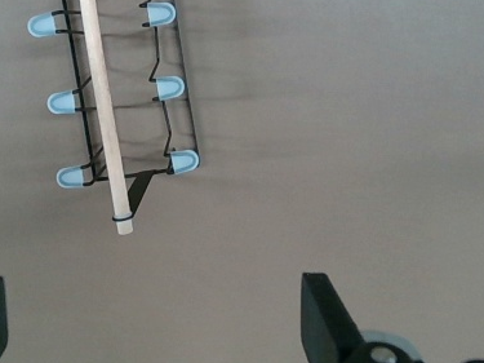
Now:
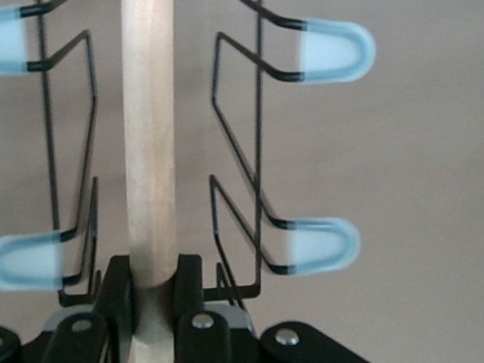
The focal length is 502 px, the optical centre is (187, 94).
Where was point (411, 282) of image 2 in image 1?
out of view
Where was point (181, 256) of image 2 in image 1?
on the gripper
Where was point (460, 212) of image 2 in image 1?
out of view
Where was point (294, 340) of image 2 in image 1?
on the gripper
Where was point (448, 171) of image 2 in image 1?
out of view
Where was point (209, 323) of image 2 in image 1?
on the gripper
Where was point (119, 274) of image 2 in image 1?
on the gripper
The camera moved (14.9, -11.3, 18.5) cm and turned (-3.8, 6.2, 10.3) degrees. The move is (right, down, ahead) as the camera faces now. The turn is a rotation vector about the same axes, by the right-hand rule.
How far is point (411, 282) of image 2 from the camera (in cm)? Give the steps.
Same point in image 1: out of view, so can't triangulate
Depth ~ 46.9 cm
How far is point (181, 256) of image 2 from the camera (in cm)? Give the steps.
Same point in image 1: it moves with the camera, so can't triangulate
Depth ~ 16.0 cm
